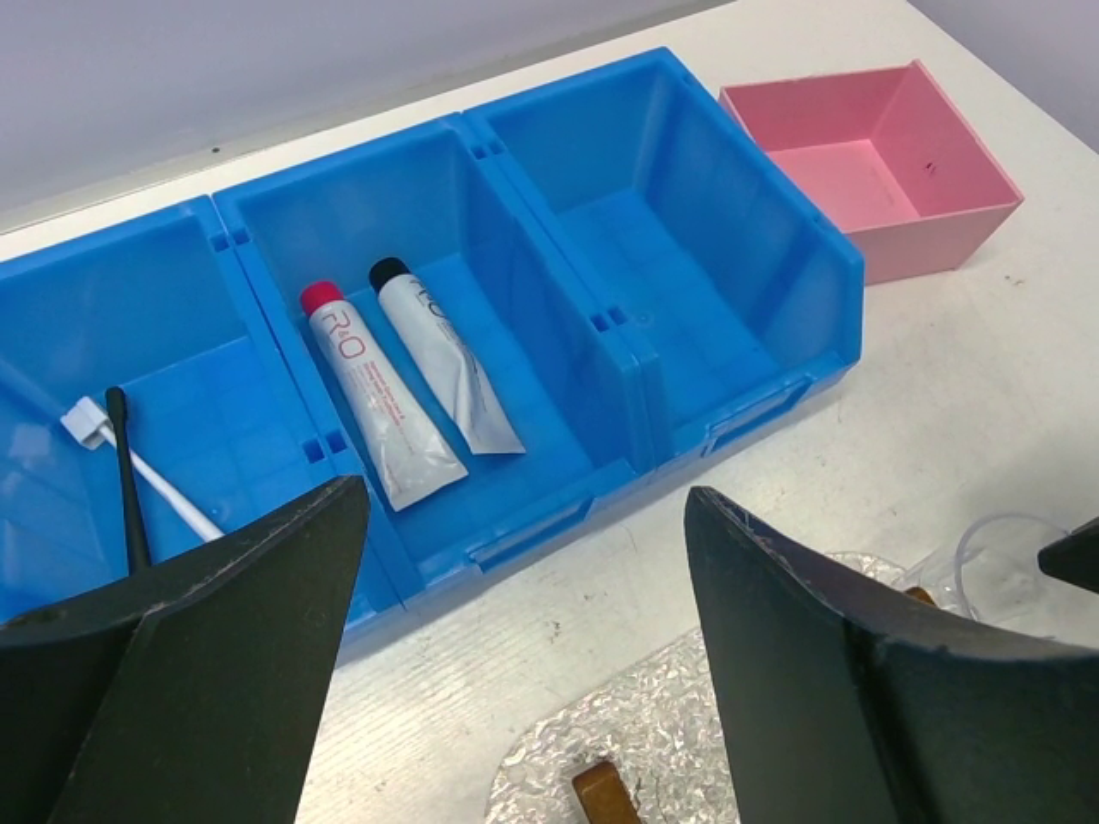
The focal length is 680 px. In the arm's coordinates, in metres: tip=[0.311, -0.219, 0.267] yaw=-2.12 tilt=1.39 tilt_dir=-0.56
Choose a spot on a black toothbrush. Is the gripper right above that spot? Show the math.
Black toothbrush: at (115, 416)
Going straight down, the gripper lands at: (506, 673)
Offset right in the image ≈ -0.237 m
Offset up in the image ≈ 0.131 m
Image right, in the arm's axes = (cos(yaw), sin(yaw)) = (cos(-2.12), sin(-2.12)) = (-0.522, -0.853)
Image up, in the arm's axes = (-sin(yaw), cos(yaw)) = (0.853, -0.522)
Move = offset right × image right + offset up × image up = -0.237 × (-0.522, -0.853) + 0.131 × (0.853, -0.522) = (0.235, 0.134) m
Target = tip + move = (0.311, -0.219) + (0.235, 0.134) = (0.546, -0.085) m
Distance to move = √(0.235² + 0.134²) = 0.271 m
Lined up (within 0.02 m)? 0.271 ≥ 0.02, so no
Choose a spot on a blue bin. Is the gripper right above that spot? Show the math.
Blue bin: at (727, 282)
Going straight down, the gripper lands at: (506, 673)
Offset right in the image ≈ 0.143 m
Offset up in the image ≈ 0.260 m
Image right, in the arm's axes = (cos(yaw), sin(yaw)) = (cos(-2.12), sin(-2.12)) = (-0.522, -0.853)
Image up, in the arm's axes = (-sin(yaw), cos(yaw)) = (0.853, -0.522)
Move = offset right × image right + offset up × image up = 0.143 × (-0.522, -0.853) + 0.260 × (0.853, -0.522) = (0.147, -0.258) m
Target = tip + move = (0.311, -0.219) + (0.147, -0.258) = (0.458, -0.477) m
Distance to move = √(0.147² + (-0.258)²) = 0.297 m
Lined up (within 0.02 m)? 0.297 ≥ 0.02, so no
